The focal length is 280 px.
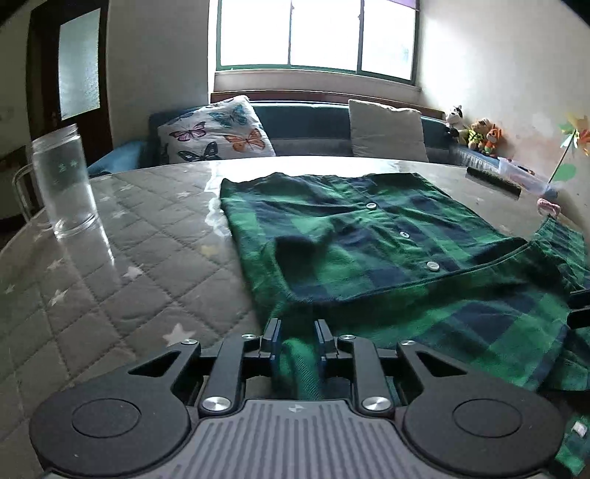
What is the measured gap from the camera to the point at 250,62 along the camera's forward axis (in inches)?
80.25

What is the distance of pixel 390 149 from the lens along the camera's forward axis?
5.585 feet

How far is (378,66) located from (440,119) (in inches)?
32.73

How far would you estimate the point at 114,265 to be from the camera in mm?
232

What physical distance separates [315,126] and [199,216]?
1641 millimetres

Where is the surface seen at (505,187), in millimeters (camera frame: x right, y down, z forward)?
(528, -182, 529)

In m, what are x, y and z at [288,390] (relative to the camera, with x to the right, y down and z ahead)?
(-0.004, 0.070, 0.136)

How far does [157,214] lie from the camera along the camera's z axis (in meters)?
0.320

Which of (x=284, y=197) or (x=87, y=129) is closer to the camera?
(x=284, y=197)

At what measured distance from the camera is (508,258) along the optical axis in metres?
0.240

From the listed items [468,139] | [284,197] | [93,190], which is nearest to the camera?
[284,197]

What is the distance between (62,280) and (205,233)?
17.0 centimetres

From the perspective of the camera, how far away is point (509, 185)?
521mm

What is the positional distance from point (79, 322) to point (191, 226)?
0.541 feet

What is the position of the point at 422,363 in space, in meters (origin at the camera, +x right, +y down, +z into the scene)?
(0.042, 0.034, 0.080)

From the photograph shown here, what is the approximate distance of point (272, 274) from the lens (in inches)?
8.12

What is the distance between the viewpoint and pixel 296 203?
0.335 m

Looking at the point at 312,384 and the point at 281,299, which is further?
the point at 281,299

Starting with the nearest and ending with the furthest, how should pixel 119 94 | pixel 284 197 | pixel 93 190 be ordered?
pixel 284 197 → pixel 93 190 → pixel 119 94

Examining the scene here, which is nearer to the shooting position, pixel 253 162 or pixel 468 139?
pixel 253 162

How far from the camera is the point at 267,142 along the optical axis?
4.991ft

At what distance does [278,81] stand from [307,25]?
2.264 feet

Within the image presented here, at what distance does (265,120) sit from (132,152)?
2.796 feet
